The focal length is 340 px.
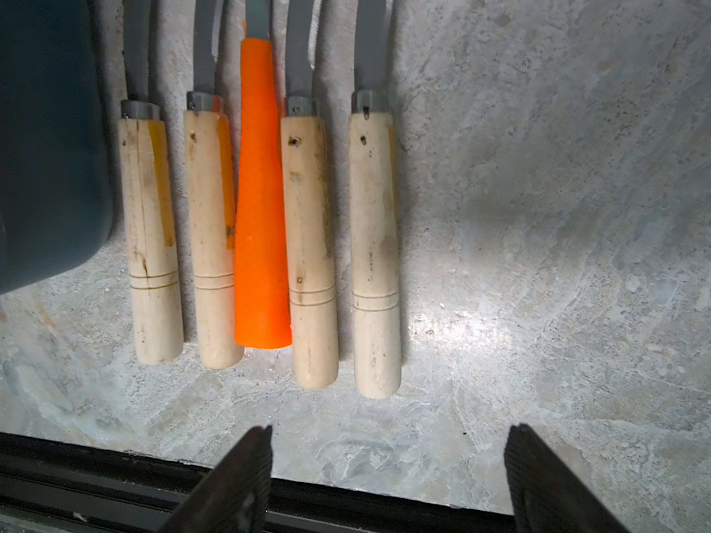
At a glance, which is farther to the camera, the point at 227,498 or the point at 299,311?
the point at 299,311

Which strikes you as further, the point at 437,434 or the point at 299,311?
the point at 437,434

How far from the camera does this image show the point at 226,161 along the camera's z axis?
0.18 metres

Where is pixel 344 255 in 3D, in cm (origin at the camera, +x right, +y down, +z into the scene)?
(-0.5, -0.6, 18.5)

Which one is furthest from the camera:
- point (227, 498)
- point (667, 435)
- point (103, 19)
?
point (103, 19)

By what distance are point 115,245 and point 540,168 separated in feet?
0.81

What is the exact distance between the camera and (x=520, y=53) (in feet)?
0.46

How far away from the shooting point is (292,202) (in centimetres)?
16.2

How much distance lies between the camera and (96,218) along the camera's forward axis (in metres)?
0.20

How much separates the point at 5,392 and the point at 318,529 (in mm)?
259

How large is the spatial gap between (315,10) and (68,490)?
360 mm

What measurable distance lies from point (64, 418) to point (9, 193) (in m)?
0.19

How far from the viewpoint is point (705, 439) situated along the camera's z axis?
0.15m

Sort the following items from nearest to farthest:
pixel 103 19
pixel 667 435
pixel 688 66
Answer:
pixel 688 66, pixel 667 435, pixel 103 19

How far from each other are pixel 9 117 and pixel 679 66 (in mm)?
274

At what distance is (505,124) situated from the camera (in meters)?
0.15

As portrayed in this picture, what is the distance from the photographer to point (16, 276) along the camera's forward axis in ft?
0.55

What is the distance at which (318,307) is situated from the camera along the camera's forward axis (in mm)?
172

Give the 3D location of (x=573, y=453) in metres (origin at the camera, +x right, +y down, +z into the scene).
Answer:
(0.114, 0.091, 0.175)

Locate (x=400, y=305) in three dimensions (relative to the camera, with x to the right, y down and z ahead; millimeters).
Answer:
(25, 19, 182)

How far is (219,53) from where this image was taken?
17.7cm

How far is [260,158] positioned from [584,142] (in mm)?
149

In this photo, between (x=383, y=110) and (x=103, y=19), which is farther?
(x=103, y=19)
